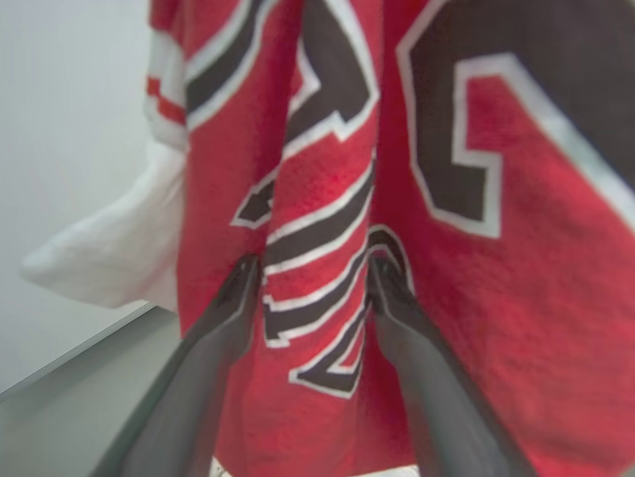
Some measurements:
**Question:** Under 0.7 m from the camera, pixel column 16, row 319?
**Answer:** Yes

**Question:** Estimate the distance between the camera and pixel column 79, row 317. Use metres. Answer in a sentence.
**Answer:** It's roughly 0.485 m from the lens.

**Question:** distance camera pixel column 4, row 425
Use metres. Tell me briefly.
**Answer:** Looks like 0.458 m.

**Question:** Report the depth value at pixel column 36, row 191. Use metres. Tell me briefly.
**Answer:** Approximately 0.366 m.

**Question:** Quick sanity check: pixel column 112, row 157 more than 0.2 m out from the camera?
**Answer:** Yes

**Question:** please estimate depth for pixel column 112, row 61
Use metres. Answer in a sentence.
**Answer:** It's 0.365 m away.

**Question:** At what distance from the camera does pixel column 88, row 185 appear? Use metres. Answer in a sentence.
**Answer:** The camera is 0.407 m from pixel column 88, row 185.

